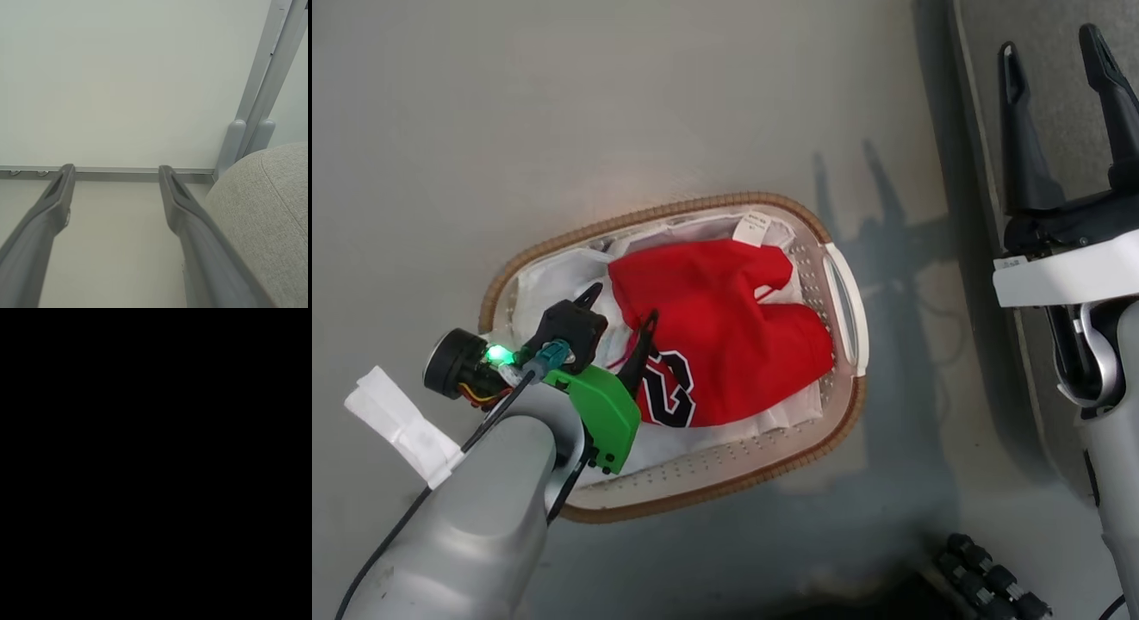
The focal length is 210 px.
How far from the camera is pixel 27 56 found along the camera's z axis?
399 mm

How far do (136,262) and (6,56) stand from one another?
54.1 centimetres

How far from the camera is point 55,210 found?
0.256 feet

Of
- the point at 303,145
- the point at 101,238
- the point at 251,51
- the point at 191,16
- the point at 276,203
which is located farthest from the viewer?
the point at 101,238

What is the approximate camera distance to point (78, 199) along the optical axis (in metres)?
0.599

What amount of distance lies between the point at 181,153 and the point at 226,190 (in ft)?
0.994

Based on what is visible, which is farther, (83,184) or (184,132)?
(83,184)

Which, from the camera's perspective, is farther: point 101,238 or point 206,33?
point 101,238

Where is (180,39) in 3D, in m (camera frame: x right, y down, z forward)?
(0.051, -0.223, 0.425)

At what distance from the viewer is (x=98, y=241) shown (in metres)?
0.500

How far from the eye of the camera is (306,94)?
0.526 meters

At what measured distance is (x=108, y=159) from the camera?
0.586m

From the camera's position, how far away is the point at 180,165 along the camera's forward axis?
622 mm

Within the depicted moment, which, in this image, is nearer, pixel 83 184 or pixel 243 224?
pixel 243 224

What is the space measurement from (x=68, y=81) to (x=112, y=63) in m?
0.107

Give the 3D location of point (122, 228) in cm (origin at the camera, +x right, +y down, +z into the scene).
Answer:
(-8.2, 19.3, 53.9)

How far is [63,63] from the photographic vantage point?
419 millimetres

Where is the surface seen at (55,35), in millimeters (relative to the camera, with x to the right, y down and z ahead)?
(-194, -239, 385)

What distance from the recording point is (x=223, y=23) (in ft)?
1.377

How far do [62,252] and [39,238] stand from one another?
48.3 centimetres

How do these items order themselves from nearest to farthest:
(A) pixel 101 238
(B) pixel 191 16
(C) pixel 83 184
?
(B) pixel 191 16, (A) pixel 101 238, (C) pixel 83 184

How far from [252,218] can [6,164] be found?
0.640 m

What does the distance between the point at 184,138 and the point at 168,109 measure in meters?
0.094
